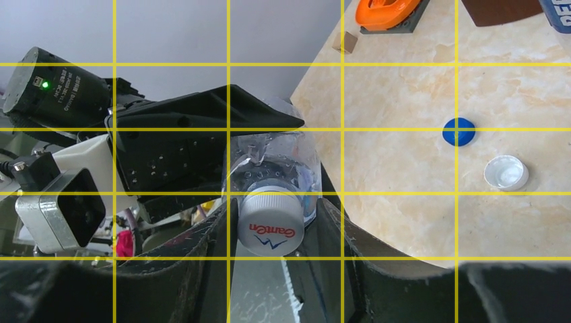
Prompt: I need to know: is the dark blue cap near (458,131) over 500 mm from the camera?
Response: no

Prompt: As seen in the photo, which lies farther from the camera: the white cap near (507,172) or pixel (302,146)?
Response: The white cap near (507,172) lies farther out.

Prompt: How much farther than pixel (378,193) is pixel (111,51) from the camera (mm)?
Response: It's 231 mm deeper.

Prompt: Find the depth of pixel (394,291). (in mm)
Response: Approximately 50 mm.

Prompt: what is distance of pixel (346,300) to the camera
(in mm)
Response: 85 mm from the camera.

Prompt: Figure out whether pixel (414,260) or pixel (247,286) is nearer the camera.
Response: Pixel (414,260), I think.

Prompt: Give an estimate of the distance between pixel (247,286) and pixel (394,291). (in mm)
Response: Around 605 mm.

